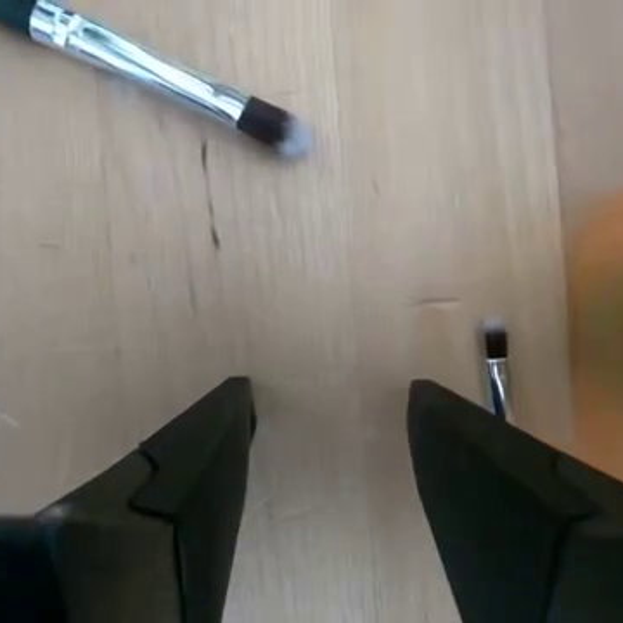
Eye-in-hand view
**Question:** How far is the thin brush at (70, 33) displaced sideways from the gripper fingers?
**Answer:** 46 millimeters left

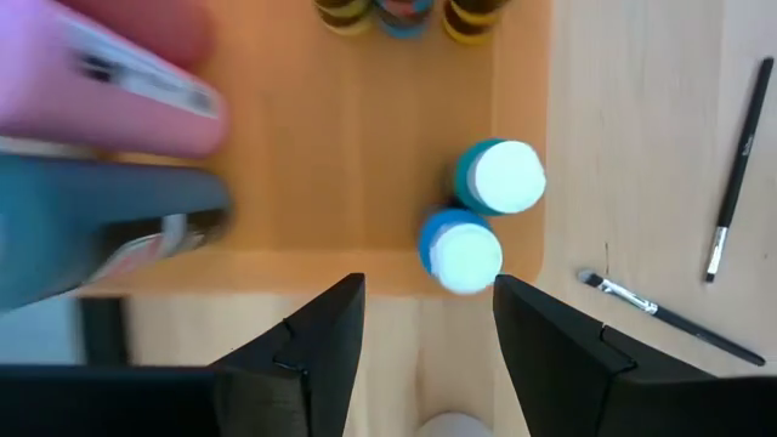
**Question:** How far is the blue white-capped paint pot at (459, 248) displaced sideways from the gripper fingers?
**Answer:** 15 millimeters right

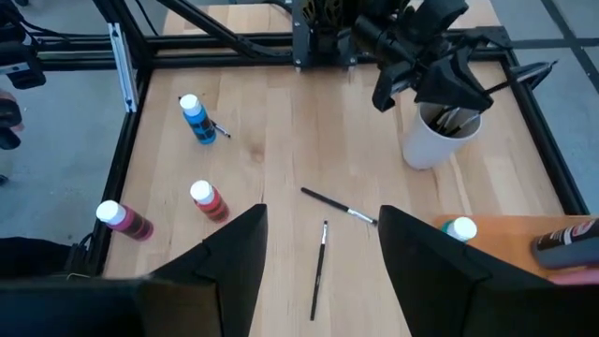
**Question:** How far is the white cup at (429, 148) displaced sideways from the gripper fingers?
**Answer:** 179 millimeters right

